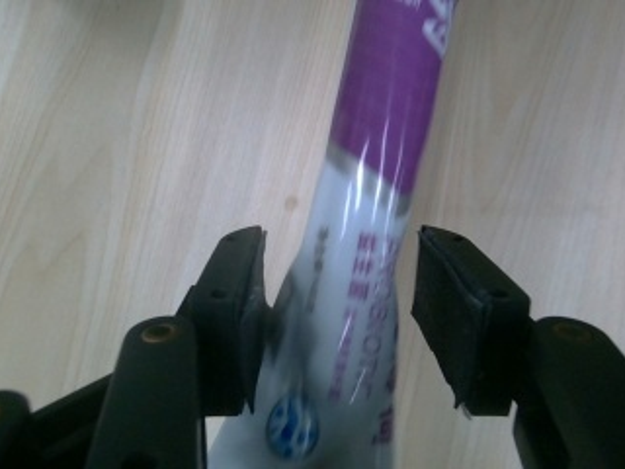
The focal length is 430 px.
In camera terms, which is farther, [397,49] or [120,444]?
[397,49]

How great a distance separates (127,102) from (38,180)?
2.09 inches

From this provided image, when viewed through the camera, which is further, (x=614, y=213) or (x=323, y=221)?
(x=614, y=213)

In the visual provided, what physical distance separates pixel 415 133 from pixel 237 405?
64 mm

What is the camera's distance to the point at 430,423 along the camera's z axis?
17.5cm

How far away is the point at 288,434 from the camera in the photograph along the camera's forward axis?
0.081 m

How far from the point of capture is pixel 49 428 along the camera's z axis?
6.1 cm

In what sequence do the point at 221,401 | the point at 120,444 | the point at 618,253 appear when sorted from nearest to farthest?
the point at 120,444 < the point at 221,401 < the point at 618,253

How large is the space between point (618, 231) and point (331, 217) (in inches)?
6.01

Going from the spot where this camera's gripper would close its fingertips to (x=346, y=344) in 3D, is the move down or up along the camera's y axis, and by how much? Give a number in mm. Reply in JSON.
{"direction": "down", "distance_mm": 17}

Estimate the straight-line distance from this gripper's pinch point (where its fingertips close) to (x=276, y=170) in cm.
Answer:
8.2

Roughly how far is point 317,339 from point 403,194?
3.7 cm

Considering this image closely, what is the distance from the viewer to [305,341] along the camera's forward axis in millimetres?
89

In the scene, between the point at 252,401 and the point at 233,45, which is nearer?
the point at 252,401

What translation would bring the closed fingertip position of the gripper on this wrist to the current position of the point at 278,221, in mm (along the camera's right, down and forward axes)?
(-21, -13, 69)

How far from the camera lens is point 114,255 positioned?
0.182 m

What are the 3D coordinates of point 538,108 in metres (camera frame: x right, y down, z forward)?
(0.098, -0.055, 0.186)

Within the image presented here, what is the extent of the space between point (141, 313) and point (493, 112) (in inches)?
6.90

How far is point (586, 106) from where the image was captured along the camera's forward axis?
0.186m

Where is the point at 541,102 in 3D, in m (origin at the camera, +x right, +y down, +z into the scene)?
(0.100, -0.057, 0.186)

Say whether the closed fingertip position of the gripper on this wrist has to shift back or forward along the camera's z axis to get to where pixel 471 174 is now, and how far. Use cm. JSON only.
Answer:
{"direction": "forward", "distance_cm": 7.0}

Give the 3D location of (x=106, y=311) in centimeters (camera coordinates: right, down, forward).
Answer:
(-8.9, 3.3, 18.0)

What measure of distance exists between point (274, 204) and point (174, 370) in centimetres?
12.7

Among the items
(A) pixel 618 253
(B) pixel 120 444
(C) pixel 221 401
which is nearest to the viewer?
(B) pixel 120 444

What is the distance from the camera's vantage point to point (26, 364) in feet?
0.585

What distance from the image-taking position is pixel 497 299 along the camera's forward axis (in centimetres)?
7.2

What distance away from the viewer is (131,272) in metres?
0.181
